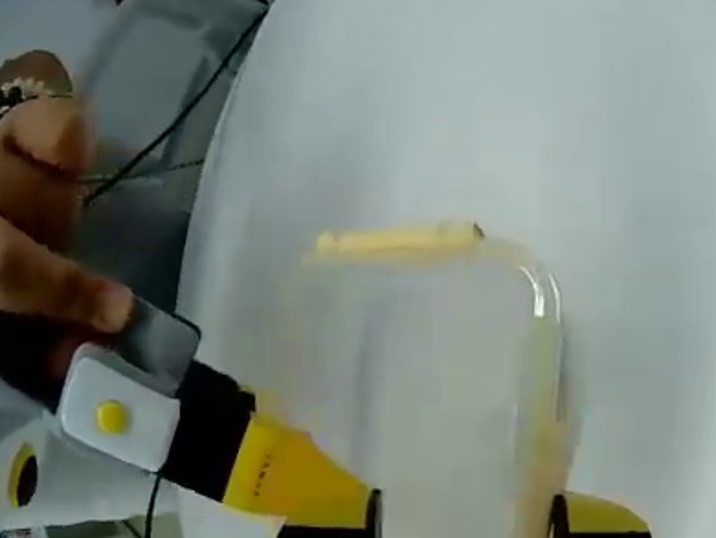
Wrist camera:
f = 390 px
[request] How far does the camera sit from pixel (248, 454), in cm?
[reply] Approx. 8.9 cm.
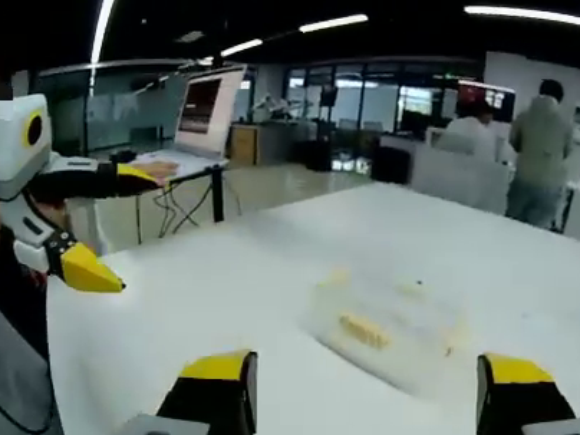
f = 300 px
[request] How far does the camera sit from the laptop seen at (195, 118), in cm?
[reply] Approx. 84.5 cm.
